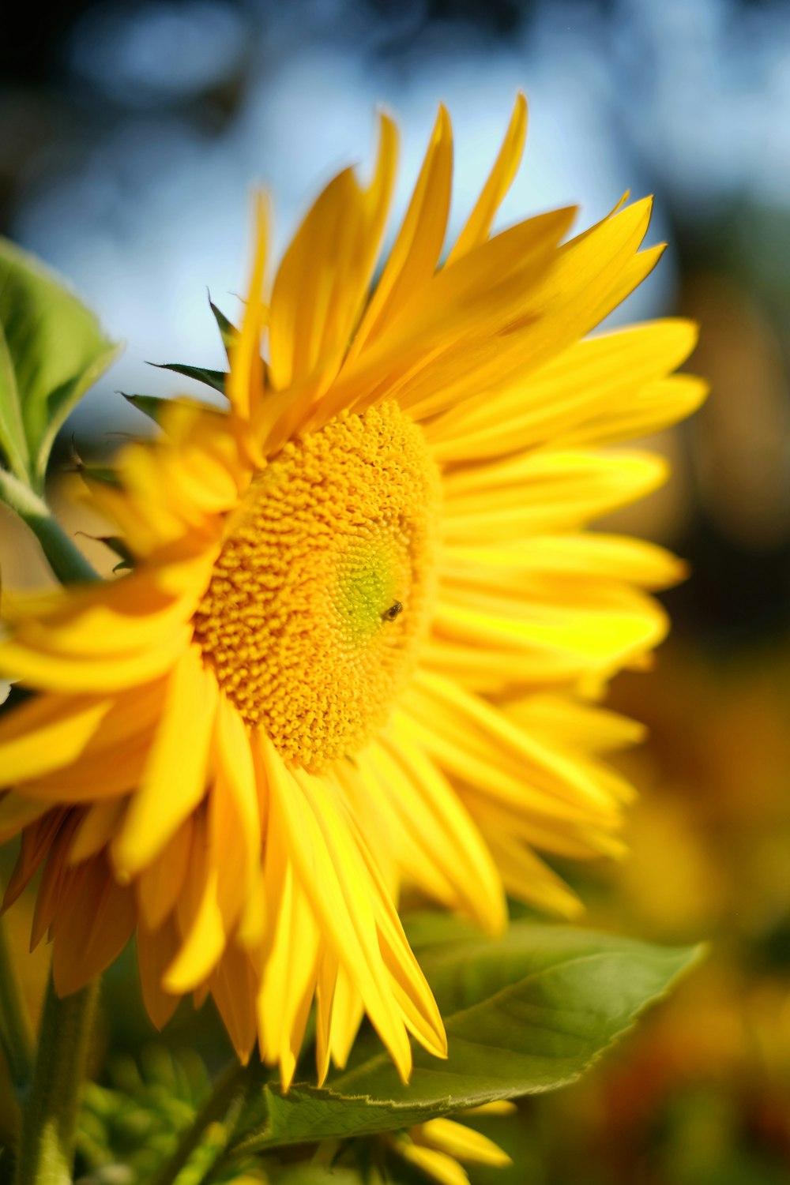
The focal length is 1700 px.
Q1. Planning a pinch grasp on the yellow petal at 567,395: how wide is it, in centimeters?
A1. About 2 centimeters, judging by the image.

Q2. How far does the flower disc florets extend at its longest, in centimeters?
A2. Maybe 8 centimeters.

